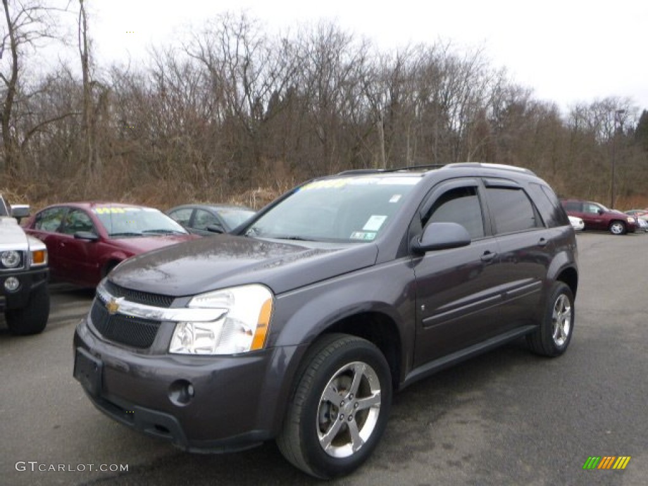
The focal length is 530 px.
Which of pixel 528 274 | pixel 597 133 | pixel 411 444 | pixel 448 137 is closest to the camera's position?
pixel 411 444

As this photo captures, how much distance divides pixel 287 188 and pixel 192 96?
6981 mm

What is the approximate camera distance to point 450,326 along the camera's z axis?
3.48 meters

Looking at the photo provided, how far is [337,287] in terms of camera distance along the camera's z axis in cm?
282

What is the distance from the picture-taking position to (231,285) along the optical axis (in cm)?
259

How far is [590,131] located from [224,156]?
45.8 meters

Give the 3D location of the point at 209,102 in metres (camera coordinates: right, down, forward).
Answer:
(-6.42, -7.83, 29.36)

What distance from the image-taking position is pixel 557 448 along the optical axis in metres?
3.15

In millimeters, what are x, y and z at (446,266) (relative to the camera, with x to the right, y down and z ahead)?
(805, 156, 3453)

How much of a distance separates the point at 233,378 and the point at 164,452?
1.03m

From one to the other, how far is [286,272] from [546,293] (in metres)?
2.85

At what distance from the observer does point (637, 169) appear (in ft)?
196

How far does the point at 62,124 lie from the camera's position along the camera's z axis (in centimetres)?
2184

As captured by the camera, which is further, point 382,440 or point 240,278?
point 382,440

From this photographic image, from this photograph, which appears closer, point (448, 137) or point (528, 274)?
point (528, 274)

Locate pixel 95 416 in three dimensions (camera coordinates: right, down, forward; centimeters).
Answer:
(-155, 117, 355)

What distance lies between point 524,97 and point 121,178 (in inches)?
1462

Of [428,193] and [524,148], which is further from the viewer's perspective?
[524,148]

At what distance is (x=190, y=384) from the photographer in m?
2.40

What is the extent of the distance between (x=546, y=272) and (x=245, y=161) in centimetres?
2869

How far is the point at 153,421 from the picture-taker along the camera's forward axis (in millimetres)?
2447

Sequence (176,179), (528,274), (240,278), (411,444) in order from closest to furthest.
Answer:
(240,278)
(411,444)
(528,274)
(176,179)

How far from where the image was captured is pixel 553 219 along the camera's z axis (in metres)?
4.95
